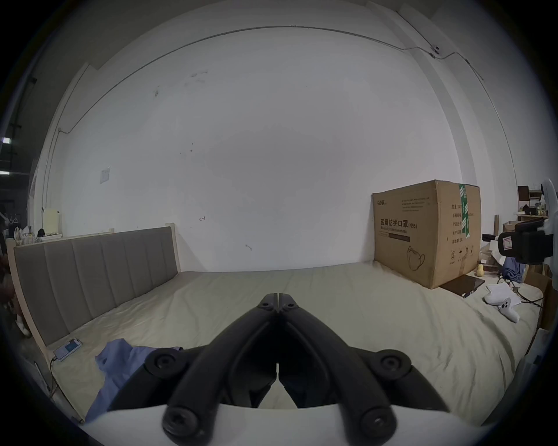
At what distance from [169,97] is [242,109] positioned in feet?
2.805

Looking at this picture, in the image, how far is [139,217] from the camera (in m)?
1.111

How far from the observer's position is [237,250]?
44.36 inches

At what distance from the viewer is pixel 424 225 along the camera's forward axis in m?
0.579

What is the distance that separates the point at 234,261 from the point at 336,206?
2.679 ft

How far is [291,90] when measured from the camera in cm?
105.9

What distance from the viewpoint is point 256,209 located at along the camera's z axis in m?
1.112

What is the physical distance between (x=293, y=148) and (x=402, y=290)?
108.0 centimetres

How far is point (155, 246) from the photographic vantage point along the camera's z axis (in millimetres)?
867

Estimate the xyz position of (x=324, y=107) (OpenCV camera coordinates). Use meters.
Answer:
(0.357, -0.915, 1.062)

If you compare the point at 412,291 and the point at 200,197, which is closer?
the point at 412,291

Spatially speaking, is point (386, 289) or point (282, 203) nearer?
point (386, 289)

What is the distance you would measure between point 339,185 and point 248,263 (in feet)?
2.784

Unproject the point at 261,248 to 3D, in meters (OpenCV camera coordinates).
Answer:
(-0.120, 0.172, 1.123)

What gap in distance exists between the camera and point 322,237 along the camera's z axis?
111.5 cm

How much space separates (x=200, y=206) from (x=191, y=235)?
0.742 ft

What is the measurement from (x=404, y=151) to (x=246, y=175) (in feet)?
4.338

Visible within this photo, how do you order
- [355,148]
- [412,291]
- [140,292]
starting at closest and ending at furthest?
[412,291] < [140,292] < [355,148]

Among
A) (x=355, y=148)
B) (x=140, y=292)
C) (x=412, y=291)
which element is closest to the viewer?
(x=412, y=291)

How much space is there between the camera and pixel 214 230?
1123 millimetres

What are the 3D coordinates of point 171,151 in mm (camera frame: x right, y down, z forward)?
(-887, -596, 1089)

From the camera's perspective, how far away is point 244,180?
110.3 cm
